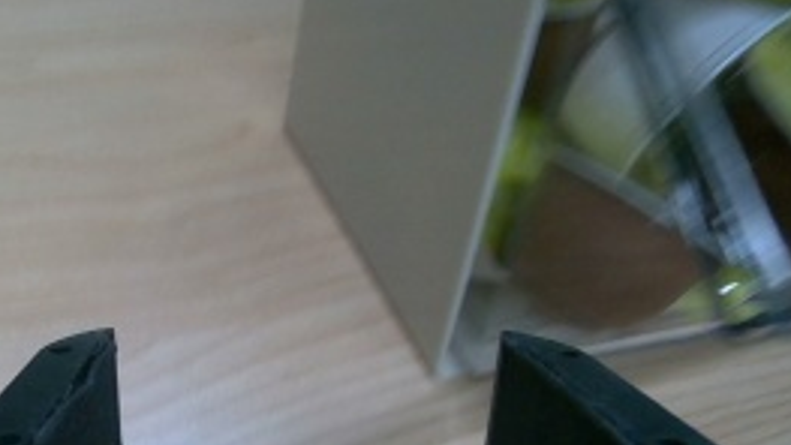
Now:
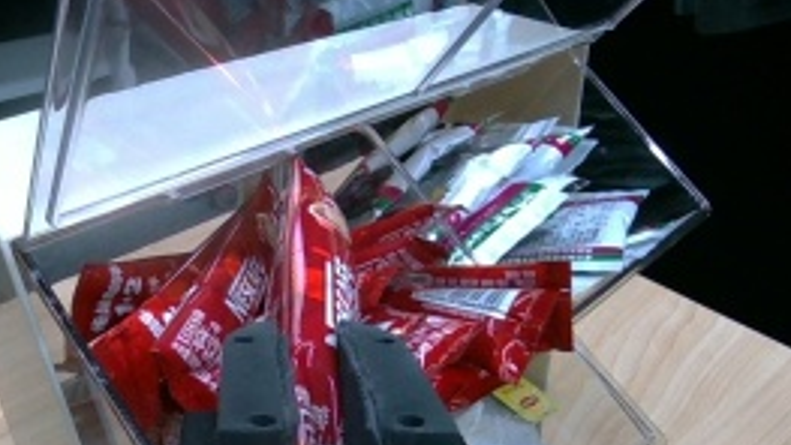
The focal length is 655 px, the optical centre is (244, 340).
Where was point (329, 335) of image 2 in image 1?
moved
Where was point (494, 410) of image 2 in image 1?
out of view
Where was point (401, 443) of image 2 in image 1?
on the gripper
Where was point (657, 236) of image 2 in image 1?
out of view
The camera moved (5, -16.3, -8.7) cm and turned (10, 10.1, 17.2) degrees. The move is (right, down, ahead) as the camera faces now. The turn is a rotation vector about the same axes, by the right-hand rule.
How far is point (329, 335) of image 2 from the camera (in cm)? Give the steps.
Same point in image 1: it moved, so can't triangulate
Estimated depth ≈ 11.2 cm
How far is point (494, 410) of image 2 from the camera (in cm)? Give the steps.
Same point in image 1: out of view, so can't triangulate
Estimated depth ≈ 35.6 cm
